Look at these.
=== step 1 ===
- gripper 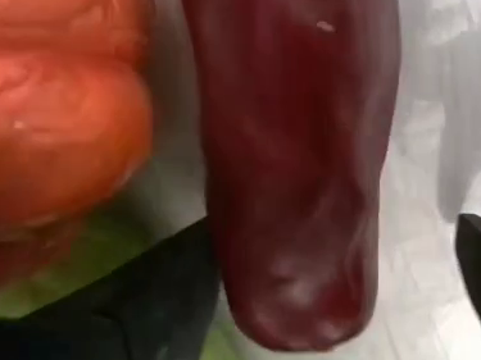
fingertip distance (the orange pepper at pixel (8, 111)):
8 cm
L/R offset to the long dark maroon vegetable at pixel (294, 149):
1 cm to the left
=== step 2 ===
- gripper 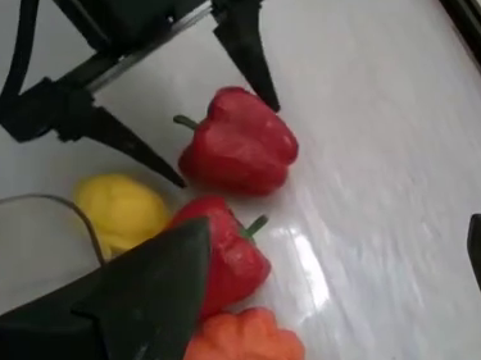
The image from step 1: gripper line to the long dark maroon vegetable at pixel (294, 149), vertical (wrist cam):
3 cm up
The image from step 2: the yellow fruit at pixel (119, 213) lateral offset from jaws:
12 cm to the left
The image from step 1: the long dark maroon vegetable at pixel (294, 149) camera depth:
8 cm
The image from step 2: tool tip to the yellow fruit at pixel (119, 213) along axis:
14 cm
